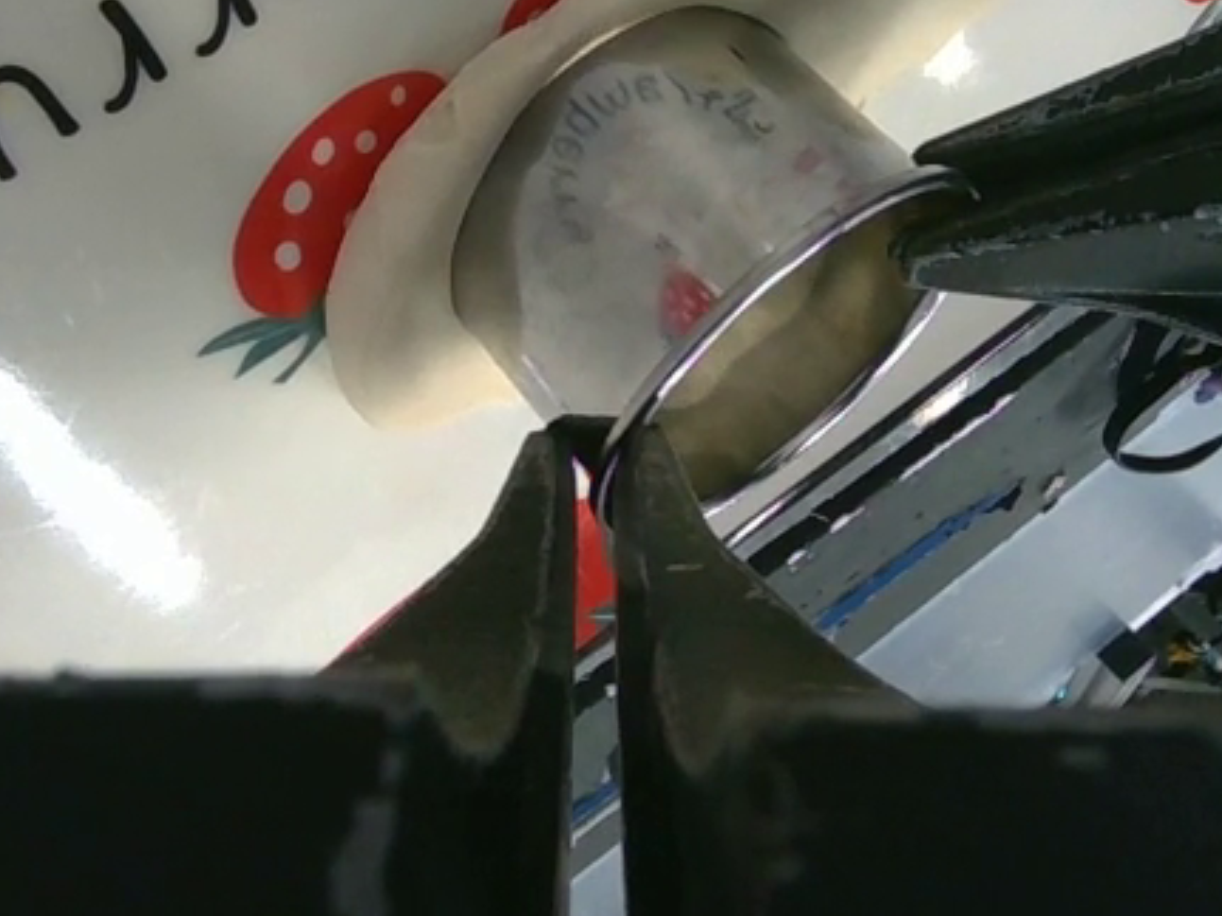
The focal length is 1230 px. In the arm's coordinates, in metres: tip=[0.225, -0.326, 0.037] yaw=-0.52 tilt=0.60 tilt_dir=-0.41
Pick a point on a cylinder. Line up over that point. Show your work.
Cylinder: pixel (681, 296)
Going straight down, the gripper lands at: (512, 341)
Offset right in the picture ≈ 0.008 m
Offset up in the picture ≈ 0.026 m
Picture right, in the arm's axes = (cos(yaw), sin(yaw)) = (cos(-0.52), sin(-0.52)) = (0.868, -0.497)
Picture up, in the arm's axes = (-sin(yaw), cos(yaw)) = (0.497, 0.868)
Move = offset right · picture right + offset up · picture up = 0.008 · (0.868, -0.497) + 0.026 · (0.497, 0.868) = (0.020, 0.019) m
Goal = tip + move = (0.225, -0.326) + (0.020, 0.019) = (0.245, -0.307) m
Distance to move = √(0.020² + 0.019²) = 0.028 m
Lined up before moving (within 0.02 m)? 0.028 ≥ 0.02, so no
